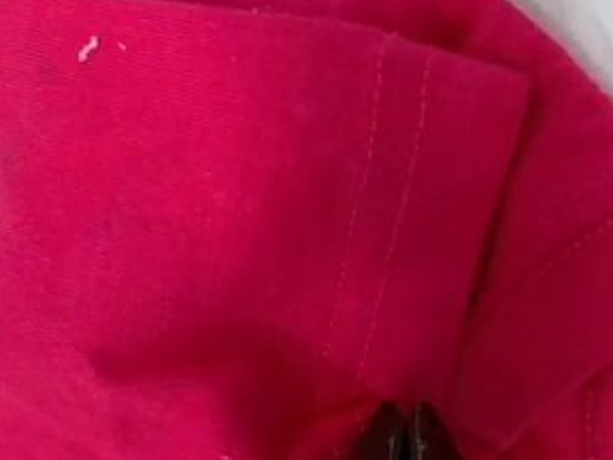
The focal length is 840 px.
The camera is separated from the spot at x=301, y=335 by 5.7 in.
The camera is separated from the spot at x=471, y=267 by 5.3 in.
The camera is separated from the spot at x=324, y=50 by 5.2 in.
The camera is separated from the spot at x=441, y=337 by 5.4 in.
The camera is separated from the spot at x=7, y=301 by 6.2 in.
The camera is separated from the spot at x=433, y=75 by 5.0 in.
